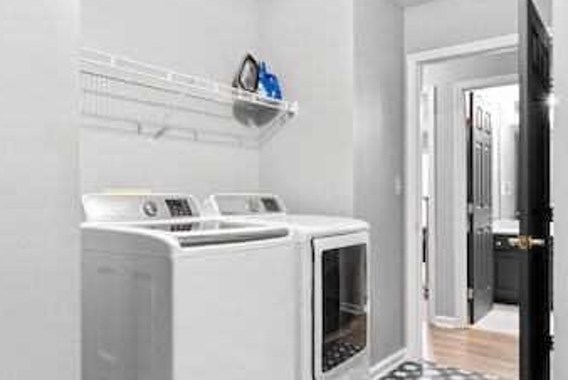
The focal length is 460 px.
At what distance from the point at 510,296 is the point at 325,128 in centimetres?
314

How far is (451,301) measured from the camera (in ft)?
13.4

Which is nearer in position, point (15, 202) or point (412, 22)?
point (15, 202)

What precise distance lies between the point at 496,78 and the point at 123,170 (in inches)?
123

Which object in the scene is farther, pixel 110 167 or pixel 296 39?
pixel 296 39

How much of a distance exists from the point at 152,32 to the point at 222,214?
1.05m

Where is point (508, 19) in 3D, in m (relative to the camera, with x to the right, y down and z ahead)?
(1.38, -1.06, 2.88)

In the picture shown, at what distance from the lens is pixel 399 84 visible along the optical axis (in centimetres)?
325

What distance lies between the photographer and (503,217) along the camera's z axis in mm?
5873

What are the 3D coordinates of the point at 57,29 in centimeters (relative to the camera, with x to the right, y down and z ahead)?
(-61, -43, 123)

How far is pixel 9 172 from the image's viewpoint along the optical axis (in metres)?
1.13

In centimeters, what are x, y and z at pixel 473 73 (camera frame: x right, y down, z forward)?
(162, -101, 401)

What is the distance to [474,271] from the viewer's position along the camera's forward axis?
4.18m

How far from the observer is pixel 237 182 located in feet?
9.79

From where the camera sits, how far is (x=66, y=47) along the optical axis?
1250mm

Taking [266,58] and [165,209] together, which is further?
[266,58]

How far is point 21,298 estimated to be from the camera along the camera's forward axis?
1.15 metres

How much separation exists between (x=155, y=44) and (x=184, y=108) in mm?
373

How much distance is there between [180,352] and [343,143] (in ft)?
5.49

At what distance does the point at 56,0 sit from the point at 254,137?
1943 mm

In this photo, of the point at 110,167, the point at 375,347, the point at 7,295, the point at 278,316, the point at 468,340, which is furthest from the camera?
the point at 468,340

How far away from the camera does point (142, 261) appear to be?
152 cm

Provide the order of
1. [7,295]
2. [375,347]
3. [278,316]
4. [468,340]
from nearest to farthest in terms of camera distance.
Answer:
[7,295], [278,316], [375,347], [468,340]
